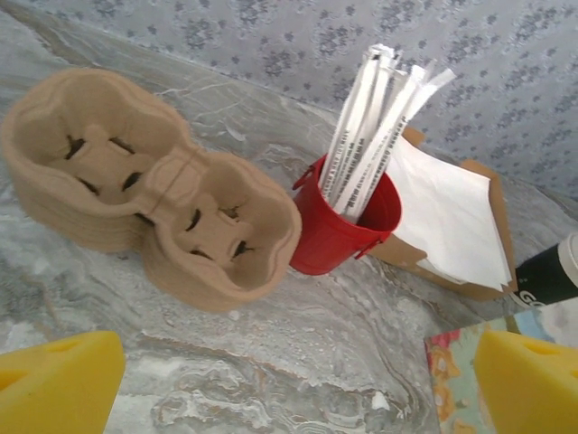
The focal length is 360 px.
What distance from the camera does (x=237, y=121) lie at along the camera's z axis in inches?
18.91

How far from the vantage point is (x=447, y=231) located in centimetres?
47.8

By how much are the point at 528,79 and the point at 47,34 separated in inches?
26.30

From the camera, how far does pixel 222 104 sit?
1.591ft

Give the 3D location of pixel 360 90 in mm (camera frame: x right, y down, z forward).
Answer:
(60, -113, 315)

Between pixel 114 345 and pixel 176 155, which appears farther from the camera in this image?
pixel 176 155

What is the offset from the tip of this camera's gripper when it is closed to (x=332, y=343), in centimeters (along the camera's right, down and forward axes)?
(4.1, 10.1, 29.0)

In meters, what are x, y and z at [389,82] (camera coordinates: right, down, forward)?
(0.086, -0.120, 0.314)

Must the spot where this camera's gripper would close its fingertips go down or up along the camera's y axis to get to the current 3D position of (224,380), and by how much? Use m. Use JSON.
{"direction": "down", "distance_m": 0.114}

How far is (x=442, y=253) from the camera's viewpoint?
0.448 meters

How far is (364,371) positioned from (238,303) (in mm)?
193

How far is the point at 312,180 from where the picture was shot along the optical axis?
1.102 feet

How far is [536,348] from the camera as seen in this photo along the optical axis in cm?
7.8

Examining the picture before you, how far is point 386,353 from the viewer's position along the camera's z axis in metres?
0.403

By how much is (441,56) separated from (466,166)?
0.593 ft

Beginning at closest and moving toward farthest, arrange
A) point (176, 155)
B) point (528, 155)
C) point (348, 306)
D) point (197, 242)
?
1. point (176, 155)
2. point (197, 242)
3. point (348, 306)
4. point (528, 155)

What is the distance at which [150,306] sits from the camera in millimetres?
327

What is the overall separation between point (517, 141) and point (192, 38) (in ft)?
1.939

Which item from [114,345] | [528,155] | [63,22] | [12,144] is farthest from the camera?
[528,155]

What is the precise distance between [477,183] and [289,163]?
0.315 metres

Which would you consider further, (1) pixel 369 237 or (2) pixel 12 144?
(1) pixel 369 237

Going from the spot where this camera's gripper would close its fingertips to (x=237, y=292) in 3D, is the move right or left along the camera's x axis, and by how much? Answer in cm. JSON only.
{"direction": "left", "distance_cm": 4.2}

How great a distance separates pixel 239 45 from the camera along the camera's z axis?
0.496m

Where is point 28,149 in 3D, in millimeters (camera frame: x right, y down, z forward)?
(-171, -44, 226)

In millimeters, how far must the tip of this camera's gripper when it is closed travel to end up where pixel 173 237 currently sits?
180

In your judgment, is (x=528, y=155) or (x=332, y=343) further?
(x=528, y=155)

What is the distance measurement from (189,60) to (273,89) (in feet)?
0.429
